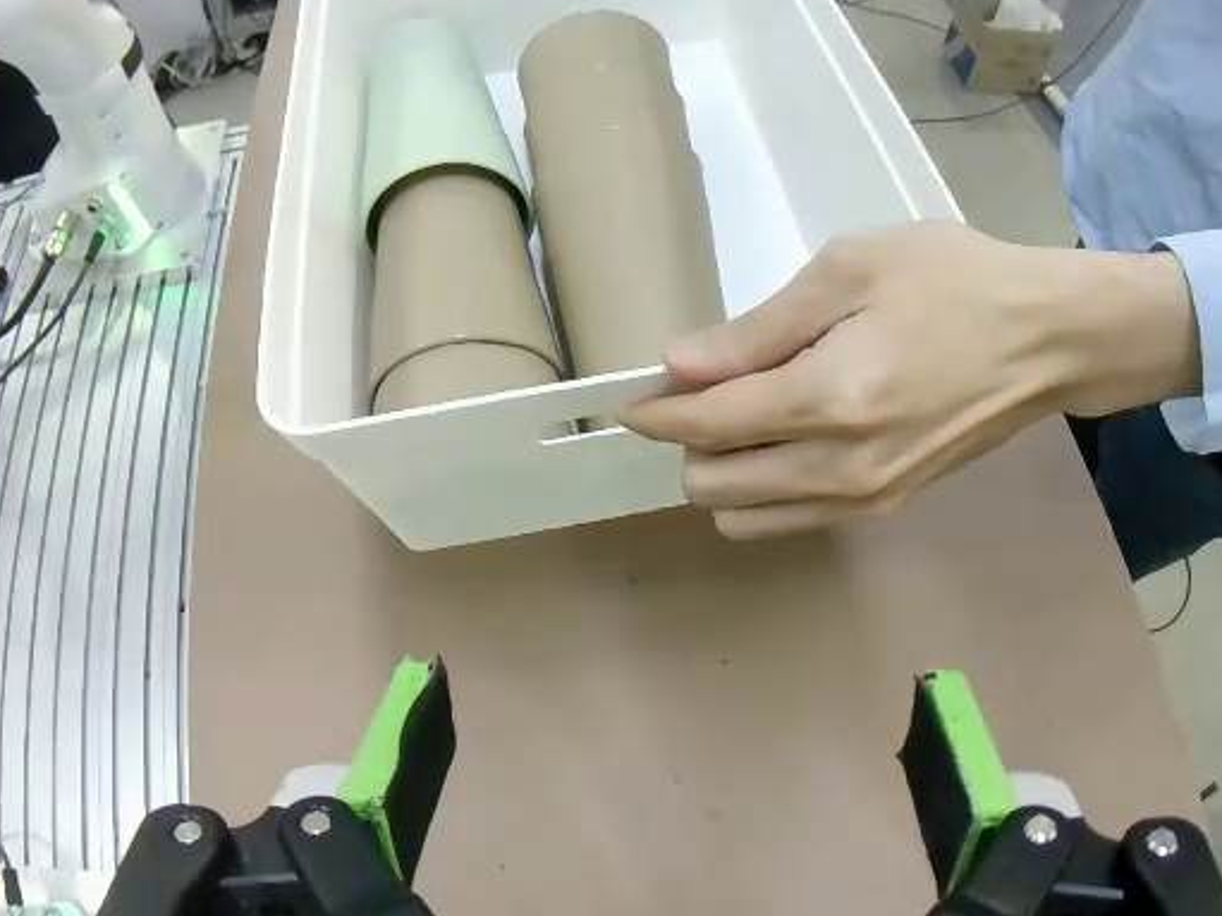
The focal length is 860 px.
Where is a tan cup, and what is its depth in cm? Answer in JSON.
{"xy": [622, 209], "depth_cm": 37.1}
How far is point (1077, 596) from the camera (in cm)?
49.8
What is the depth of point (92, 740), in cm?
56.2
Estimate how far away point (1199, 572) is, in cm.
144.5
